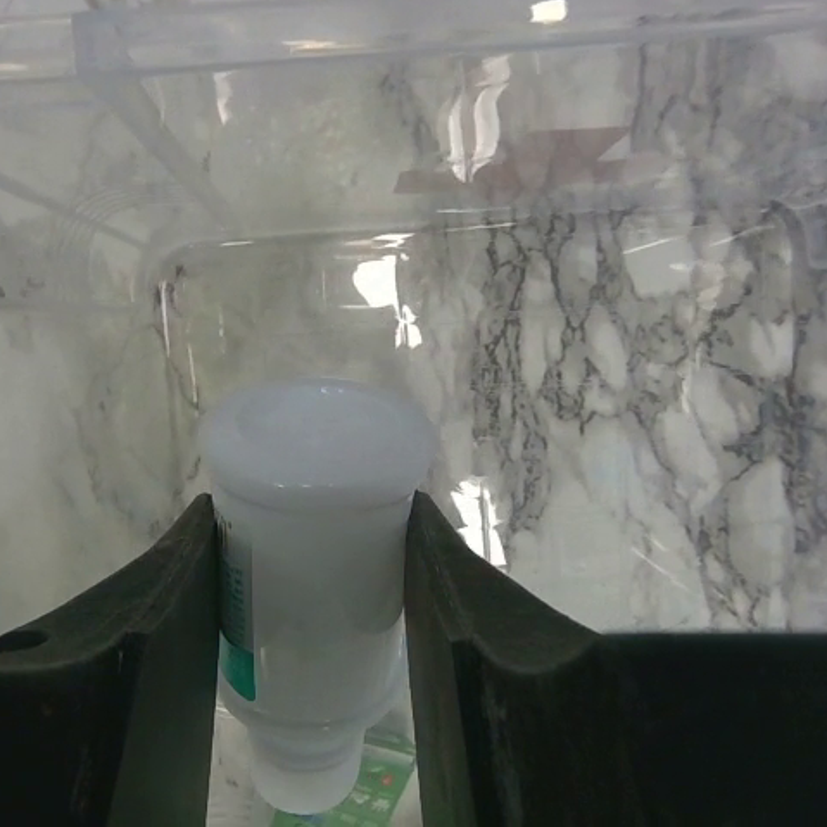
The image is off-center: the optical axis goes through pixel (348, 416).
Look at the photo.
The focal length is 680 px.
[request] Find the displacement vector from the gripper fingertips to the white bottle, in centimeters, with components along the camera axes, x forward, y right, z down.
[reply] -2.8, 0.1, -1.1
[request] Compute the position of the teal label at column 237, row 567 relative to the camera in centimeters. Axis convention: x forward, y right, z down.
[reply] 12.4, -2.0, 2.8
